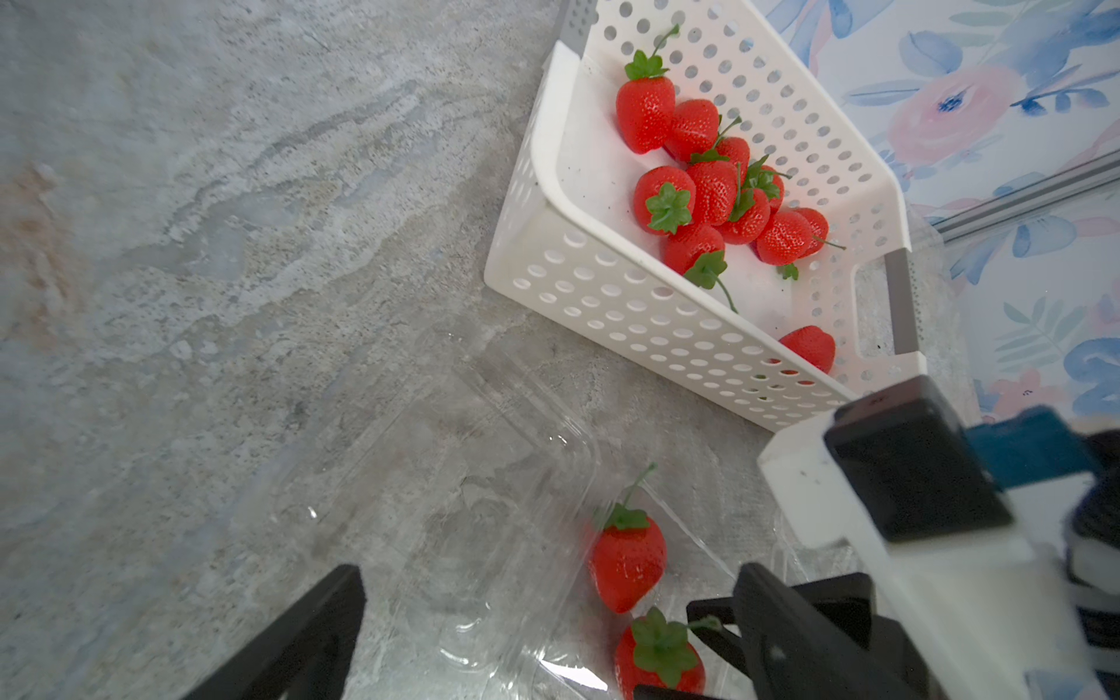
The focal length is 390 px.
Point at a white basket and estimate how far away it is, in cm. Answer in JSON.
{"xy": [573, 261], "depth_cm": 15.2}
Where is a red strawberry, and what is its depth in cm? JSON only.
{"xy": [807, 341], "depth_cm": 29.7}
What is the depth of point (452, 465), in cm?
17.3
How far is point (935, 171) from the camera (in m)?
0.585
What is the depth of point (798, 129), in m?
0.290
